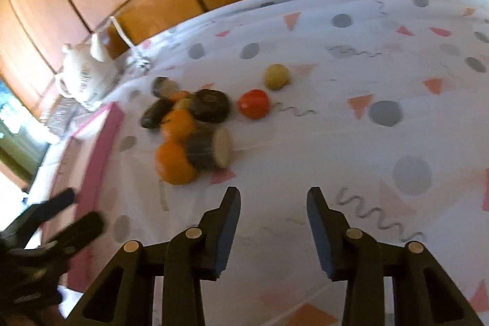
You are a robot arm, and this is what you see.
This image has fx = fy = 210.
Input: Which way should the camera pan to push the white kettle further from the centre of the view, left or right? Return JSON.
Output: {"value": "right"}
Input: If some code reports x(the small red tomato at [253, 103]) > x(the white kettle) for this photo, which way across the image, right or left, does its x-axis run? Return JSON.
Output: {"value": "right"}
